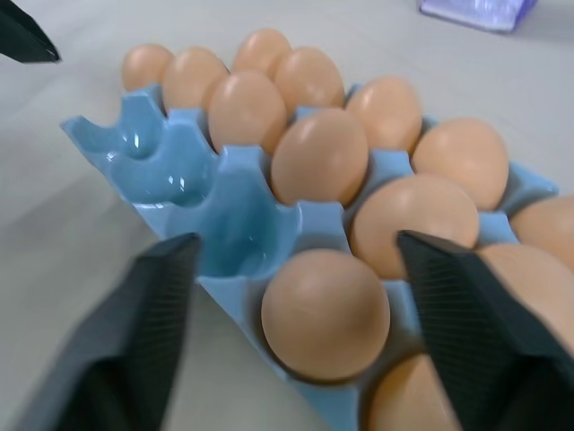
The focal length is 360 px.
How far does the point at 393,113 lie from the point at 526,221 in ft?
0.241

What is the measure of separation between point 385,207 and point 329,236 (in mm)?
23

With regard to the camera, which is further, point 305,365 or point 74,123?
point 74,123

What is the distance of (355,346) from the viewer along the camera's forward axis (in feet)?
0.332

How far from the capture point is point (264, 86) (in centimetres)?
17.7

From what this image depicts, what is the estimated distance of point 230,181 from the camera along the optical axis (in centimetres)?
15.7

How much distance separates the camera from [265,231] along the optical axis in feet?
0.522

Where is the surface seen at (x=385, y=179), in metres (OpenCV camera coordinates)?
(0.044, -0.016, 0.153)

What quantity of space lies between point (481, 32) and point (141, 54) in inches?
12.75

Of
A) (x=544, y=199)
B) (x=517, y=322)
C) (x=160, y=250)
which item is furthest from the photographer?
(x=544, y=199)

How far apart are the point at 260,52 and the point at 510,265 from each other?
181 millimetres

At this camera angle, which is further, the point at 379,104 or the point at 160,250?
the point at 379,104

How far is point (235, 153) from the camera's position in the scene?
0.162 metres

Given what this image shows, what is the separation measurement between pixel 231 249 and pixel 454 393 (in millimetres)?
110

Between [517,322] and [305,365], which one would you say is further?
[305,365]

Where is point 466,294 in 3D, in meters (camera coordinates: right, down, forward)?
(0.036, 0.015, 0.069)

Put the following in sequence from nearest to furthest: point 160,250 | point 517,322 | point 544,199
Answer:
point 517,322, point 160,250, point 544,199

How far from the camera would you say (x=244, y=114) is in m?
0.171

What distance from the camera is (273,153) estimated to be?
0.577 ft

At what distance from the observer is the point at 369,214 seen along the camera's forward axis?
0.134 meters

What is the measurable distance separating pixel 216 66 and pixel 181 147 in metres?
0.057

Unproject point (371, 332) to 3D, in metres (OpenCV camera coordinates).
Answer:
(0.026, 0.034, 0.103)

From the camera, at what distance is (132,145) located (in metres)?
0.202
